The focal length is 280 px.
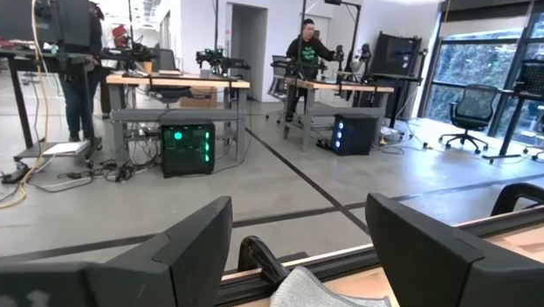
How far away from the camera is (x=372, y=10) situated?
4.91 metres

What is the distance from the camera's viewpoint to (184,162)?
2.54 metres

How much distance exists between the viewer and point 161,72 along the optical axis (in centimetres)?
281.9

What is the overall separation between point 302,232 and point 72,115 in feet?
8.22

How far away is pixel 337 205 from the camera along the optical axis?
224.6 centimetres

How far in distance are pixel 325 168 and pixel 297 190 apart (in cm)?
65.1

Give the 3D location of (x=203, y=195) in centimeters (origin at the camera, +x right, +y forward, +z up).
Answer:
(-54.7, 224.1, -33.3)

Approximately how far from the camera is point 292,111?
12.649 ft

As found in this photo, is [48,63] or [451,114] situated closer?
[48,63]

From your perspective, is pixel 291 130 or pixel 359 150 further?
pixel 291 130

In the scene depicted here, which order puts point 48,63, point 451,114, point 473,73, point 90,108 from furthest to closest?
point 473,73 > point 451,114 > point 90,108 > point 48,63

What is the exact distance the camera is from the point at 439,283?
6.6 centimetres

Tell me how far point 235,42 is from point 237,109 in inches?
153.77

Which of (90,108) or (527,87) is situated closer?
(90,108)

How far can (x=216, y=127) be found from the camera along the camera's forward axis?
10.671ft

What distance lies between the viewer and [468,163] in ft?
11.40

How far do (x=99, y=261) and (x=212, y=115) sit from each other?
1563 mm

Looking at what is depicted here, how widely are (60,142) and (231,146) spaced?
1747 millimetres

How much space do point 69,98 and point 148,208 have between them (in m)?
1.52

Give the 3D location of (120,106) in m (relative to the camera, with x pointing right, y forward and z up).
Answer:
(-1.298, 2.423, 0.405)

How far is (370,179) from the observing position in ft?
9.15

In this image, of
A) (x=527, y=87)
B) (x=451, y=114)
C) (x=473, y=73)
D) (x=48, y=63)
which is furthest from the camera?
(x=473, y=73)

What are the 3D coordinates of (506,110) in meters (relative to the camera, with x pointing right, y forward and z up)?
(3.596, 4.310, 0.658)
